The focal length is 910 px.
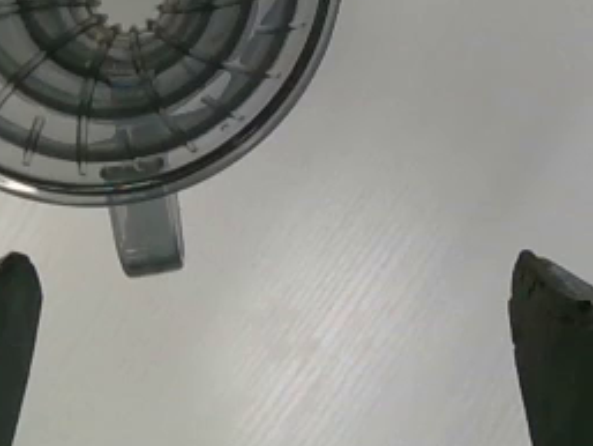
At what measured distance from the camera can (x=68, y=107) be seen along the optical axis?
0.215 m

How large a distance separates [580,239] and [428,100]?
9.7cm

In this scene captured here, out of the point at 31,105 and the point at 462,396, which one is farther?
the point at 462,396

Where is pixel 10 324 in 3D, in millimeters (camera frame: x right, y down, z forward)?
(-42, 15, 133)

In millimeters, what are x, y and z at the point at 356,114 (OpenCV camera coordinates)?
(27, -49, 401)

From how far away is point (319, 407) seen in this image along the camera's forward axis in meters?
0.417

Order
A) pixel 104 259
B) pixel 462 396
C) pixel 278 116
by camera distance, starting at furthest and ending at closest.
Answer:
pixel 462 396 → pixel 104 259 → pixel 278 116

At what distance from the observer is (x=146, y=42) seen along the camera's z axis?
23.8 cm

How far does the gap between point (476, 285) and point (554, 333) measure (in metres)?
0.295

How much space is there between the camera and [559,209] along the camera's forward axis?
0.417m

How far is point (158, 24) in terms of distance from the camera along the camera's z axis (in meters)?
0.241

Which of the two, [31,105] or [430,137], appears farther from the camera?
[430,137]

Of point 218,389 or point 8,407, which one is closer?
point 8,407

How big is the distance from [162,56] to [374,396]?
23.5 cm

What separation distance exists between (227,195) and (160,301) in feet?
0.181

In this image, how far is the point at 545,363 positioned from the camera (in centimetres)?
13.0

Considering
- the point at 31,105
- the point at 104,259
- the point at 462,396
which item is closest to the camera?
the point at 31,105

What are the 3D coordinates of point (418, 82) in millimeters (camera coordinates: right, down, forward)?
(55, -63, 402)

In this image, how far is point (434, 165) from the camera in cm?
40.8

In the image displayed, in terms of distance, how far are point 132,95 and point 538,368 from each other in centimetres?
12.6

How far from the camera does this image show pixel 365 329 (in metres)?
0.414

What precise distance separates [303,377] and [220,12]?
229 millimetres

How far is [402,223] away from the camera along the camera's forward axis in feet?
1.344
